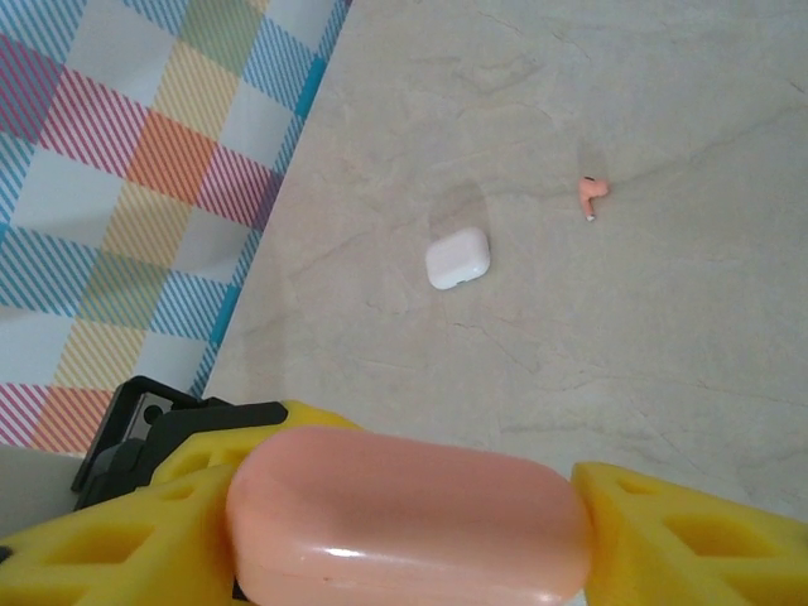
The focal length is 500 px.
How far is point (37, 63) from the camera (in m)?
0.492
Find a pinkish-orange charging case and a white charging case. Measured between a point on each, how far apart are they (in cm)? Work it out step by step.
Pinkish-orange charging case: at (404, 511), depth: about 7.0 cm
White charging case: at (456, 258), depth: about 41.8 cm
Difference in the image plane: about 8.4 cm
Depth difference = 41.8 - 7.0 = 34.8 cm
Total distance = sqrt(difference in the image plane^2 + depth difference^2) = sqrt(8.4^2 + 34.8^2) = 35.8 cm
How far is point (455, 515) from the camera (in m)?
0.070
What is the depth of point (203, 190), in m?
0.641
